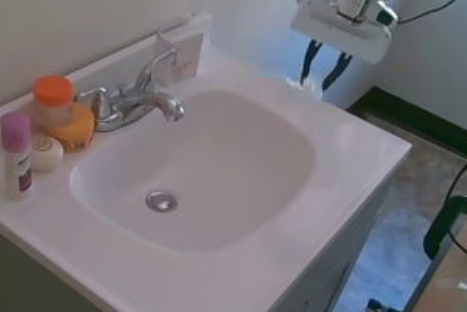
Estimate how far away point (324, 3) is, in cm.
117.3
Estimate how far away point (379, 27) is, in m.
1.170
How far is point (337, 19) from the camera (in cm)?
118.7
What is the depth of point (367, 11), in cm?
114.7
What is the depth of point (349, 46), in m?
1.207
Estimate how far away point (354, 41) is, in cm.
120.1
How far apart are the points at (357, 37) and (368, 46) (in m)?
0.029
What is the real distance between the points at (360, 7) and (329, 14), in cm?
6.5
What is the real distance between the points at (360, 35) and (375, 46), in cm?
3.6
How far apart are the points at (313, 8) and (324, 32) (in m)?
0.051
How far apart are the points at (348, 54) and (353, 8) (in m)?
0.103
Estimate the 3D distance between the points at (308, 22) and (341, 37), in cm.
7.1
